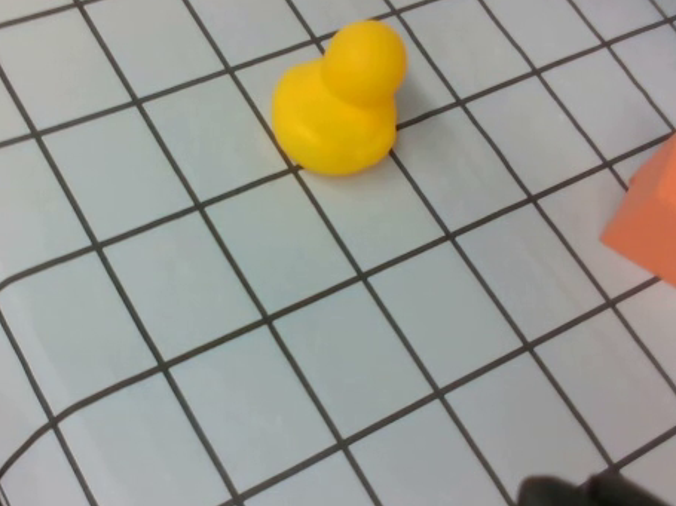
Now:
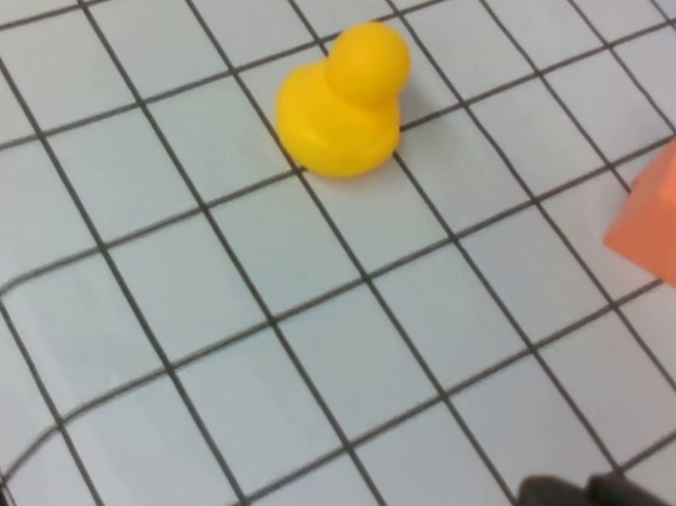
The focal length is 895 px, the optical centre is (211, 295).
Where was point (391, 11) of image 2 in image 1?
[388, 9]
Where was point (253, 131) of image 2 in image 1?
[248, 129]
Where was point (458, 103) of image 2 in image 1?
[455, 101]
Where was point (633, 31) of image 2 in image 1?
[631, 30]
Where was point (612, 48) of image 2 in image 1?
[610, 46]
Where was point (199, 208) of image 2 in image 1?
[195, 206]
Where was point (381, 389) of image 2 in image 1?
[376, 387]
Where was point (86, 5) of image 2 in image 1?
[82, 3]
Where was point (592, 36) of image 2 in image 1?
[589, 34]
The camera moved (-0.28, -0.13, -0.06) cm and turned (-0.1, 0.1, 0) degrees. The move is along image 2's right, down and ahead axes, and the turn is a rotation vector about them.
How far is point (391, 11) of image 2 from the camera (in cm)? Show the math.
Same point in image 1: (388, 9)
Lens distortion: small
With the camera's turn undone = (388, 9) rotated by (0.1, -0.1, 0) degrees = (386, 7)
Parallax in x = 386 - 391 = -5 px, too small to triangulate
Estimated depth ~ 45.7 cm
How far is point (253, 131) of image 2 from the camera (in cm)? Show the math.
Same point in image 1: (248, 129)
Lens distortion: small
With the camera's turn undone = (248, 129) rotated by (0.1, -0.1, 0) degrees = (246, 127)
Parallax in x = 246 - 253 = -7 px, too small to triangulate
Estimated depth ~ 40.8 cm
